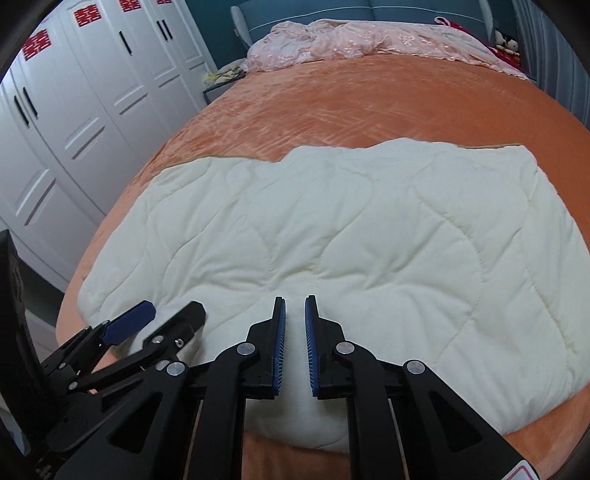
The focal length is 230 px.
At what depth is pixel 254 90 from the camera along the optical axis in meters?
0.730

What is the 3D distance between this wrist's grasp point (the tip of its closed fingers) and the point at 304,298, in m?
0.014

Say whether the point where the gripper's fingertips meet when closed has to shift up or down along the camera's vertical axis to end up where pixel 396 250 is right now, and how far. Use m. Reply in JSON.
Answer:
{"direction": "up", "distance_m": 0.035}

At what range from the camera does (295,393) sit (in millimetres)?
103

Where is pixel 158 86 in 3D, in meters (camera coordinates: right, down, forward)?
(-0.925, -1.089, 1.049)

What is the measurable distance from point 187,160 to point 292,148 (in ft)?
0.863

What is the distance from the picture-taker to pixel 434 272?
122 millimetres

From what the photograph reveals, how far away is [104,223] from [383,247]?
619mm

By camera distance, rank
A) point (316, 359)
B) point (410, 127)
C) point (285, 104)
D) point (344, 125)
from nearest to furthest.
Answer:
point (316, 359) → point (410, 127) → point (344, 125) → point (285, 104)

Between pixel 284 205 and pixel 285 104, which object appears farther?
pixel 285 104

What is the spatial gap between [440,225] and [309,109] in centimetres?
42.8

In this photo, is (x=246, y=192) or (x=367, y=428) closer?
(x=367, y=428)

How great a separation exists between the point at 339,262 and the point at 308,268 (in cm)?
2.1

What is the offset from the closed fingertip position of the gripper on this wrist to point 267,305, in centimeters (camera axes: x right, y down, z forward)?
(-1.9, 0.1, 1.6)

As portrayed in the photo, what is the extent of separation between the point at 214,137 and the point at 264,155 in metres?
0.235

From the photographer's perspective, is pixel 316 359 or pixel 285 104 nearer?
pixel 316 359

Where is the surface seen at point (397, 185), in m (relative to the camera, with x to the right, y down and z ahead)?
(0.080, -0.049, 0.162)

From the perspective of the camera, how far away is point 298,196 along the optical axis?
7.48 inches

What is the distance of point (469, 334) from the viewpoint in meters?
0.094

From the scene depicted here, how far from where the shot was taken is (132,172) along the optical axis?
102.3 cm

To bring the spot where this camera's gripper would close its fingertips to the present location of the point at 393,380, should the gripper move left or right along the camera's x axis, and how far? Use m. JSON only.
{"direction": "right", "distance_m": 0.033}

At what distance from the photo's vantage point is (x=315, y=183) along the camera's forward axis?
193 mm

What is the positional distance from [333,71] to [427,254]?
2.831 ft

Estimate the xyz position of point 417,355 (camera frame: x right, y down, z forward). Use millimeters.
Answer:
(65, 57, 101)

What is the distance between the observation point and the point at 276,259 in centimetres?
16.1

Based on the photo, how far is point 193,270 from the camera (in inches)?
7.20

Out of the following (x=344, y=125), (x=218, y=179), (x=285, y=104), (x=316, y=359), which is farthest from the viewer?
(x=285, y=104)
